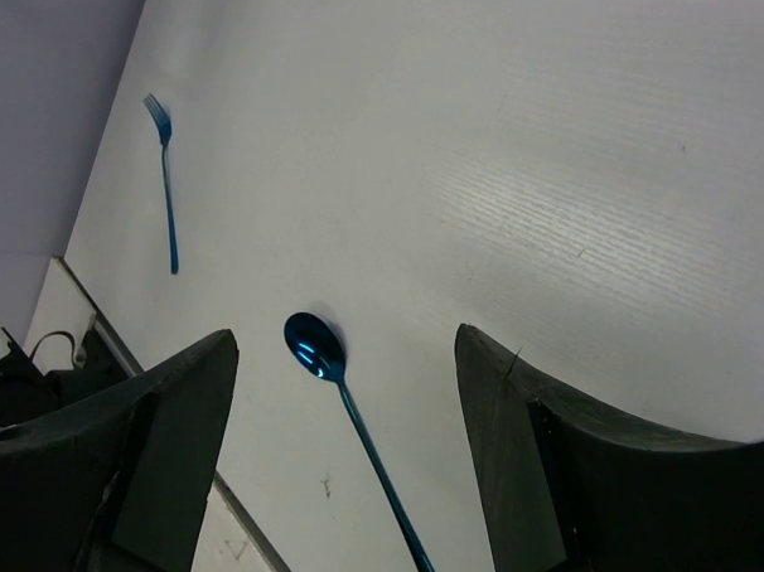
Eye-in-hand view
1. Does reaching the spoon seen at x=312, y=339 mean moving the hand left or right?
Looks like left.
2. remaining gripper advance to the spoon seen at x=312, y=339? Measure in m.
Approx. 0.103 meters.
